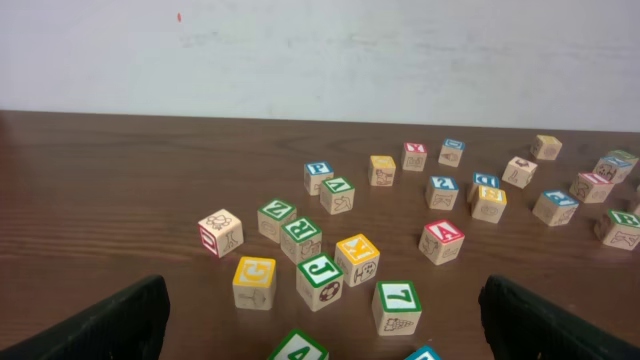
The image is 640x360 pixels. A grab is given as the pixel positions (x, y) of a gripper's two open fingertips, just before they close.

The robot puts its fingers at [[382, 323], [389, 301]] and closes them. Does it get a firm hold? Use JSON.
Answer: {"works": false, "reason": "too_narrow"}

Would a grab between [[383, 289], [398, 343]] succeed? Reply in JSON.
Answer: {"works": true}

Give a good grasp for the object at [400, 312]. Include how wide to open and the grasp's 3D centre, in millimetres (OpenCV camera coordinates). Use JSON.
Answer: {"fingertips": [[361, 314], [424, 313]], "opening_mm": 53, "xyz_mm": [58, 110, 265]}

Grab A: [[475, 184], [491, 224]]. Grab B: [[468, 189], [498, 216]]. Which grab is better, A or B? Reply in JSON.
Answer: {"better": "A", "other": "too_narrow"}

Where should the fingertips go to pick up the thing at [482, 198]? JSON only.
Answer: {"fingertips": [[457, 187], [513, 221]]}

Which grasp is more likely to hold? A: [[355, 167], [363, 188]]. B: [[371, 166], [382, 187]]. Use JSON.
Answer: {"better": "B", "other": "slips"}

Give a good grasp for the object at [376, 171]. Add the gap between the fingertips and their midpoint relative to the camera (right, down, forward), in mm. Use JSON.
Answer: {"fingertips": [[360, 176], [398, 177]], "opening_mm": 52, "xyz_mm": [78, -4, 442]}

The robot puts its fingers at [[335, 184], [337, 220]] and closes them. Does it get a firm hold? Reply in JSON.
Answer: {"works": false, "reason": "blocked"}

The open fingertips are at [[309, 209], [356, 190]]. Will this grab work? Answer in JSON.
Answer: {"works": true}

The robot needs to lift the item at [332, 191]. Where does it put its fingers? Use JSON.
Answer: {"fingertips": [[316, 206], [355, 196]]}

